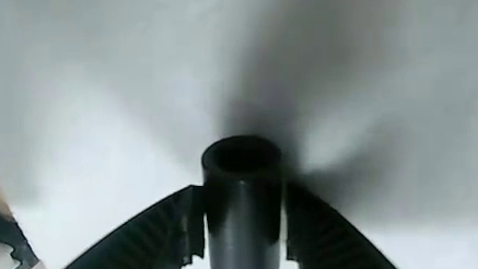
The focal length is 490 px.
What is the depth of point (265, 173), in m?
0.118
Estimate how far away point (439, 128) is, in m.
0.108
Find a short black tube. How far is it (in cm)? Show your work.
Location: (245, 213)
Opposite edges: (205, 213), (282, 213)
Size in the image = 282 - 205 = 77 px
Physical size ≈ 2.0 cm
Distance from the camera = focal length · physical size / size in the image = 490 · 2.0 / 77 = 12.7 cm
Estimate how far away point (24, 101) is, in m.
0.170
